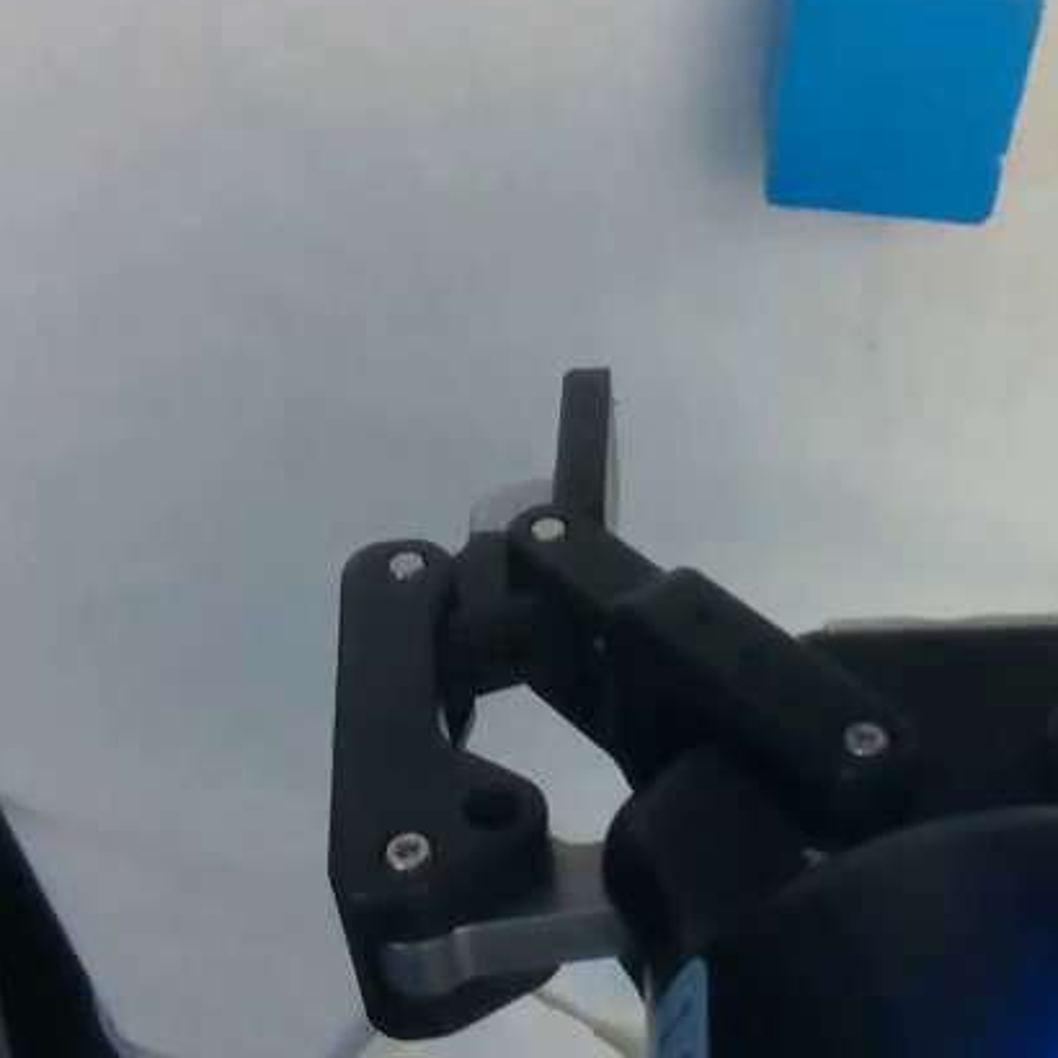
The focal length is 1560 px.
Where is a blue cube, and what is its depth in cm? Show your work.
Location: (899, 60)
Endpoints: (771, 74), (1020, 95)
Size in the image = √((1020 - 771)² + (95 - 74)²) = 250 px
Physical size ≈ 5.0 cm
Distance from the camera = focal length × physical size / size in the image = 1560 × 5.0 / 250 = 31.2 cm
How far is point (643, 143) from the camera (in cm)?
38.1
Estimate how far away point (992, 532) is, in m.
0.461
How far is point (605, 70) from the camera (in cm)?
36.9
